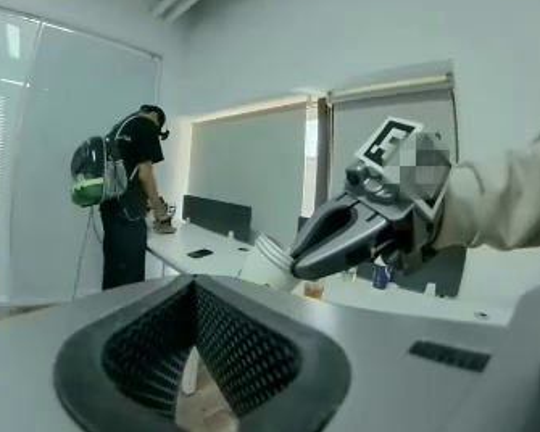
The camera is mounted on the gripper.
| measured depth of the surface at (402, 99) | 127 cm |
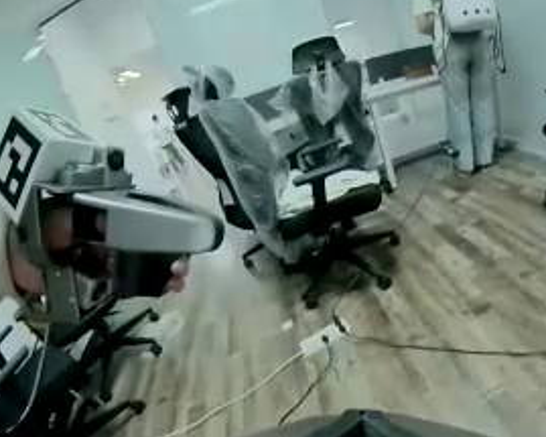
| measured depth of the surface at (429, 192) | 209 cm |
